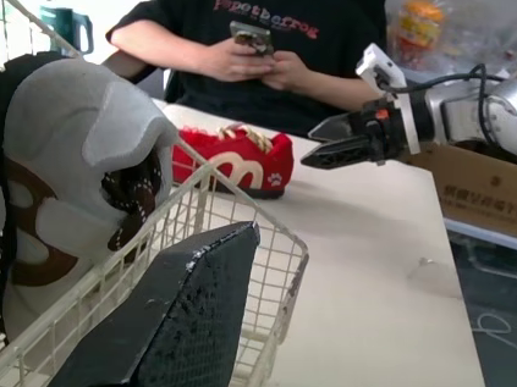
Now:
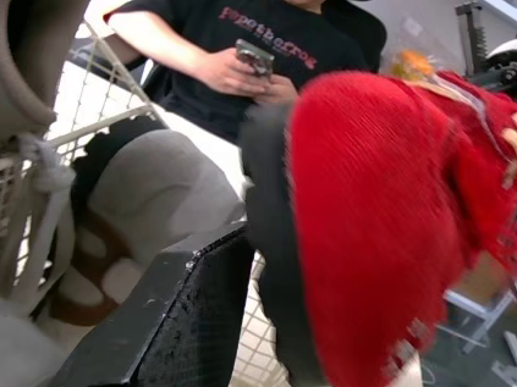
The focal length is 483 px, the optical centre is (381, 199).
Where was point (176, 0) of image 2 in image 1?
[169, 2]
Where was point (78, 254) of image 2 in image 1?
[12, 210]
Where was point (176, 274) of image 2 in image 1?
on the gripper
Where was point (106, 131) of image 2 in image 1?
[2, 68]
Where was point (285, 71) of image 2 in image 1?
[288, 46]
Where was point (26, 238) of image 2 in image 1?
out of view
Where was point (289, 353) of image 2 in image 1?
moved
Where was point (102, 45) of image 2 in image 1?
[9, 0]
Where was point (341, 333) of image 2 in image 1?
moved
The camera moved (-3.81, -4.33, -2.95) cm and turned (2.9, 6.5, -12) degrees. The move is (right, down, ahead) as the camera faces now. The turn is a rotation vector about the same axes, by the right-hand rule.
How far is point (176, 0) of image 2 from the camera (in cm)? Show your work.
Match in image 1: (169, 2)
Lens distortion: small
Without the rotation = (169, 2) rotated by (-2.9, -6.5, 12) degrees = (152, -26)
Shift in y = -26 - 0 = -26 px
Pixels from centre = -26 - 199 = -225 px
Depth = (focal length * move down - pixels from centre * move ahead) / shift = (483 * (-4.33) - (-225) * (-2.95)) / (-26) = (-2091.39 - 663.75) / (-26) = -2755.14 / (-26) = 106.0 cm
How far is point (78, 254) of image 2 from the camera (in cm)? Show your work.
Match in image 1: (12, 210)
Lens distortion: too large to triangulate
Estimated depth ~ 19.8 cm
